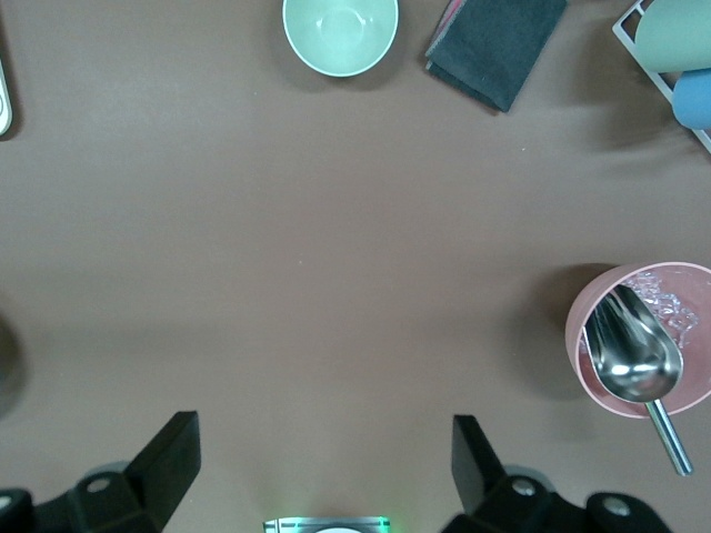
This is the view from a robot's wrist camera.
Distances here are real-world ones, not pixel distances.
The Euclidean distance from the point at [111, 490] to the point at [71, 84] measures 56.2 cm.
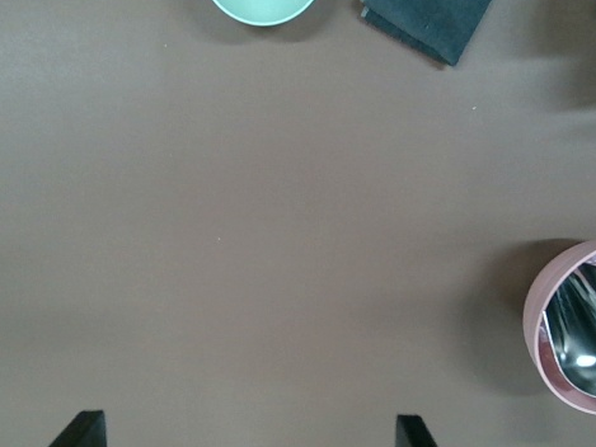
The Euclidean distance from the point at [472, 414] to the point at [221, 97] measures 49.2 cm.
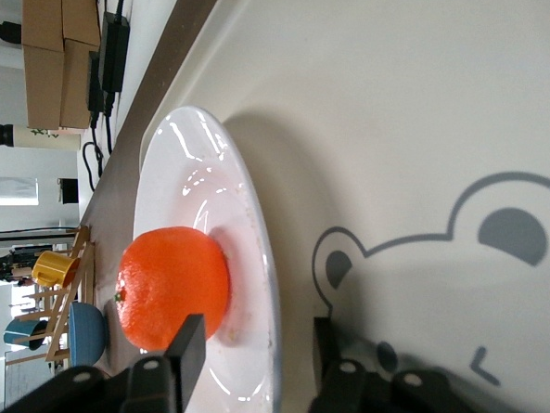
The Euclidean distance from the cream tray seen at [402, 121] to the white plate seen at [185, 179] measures 16.8 cm.
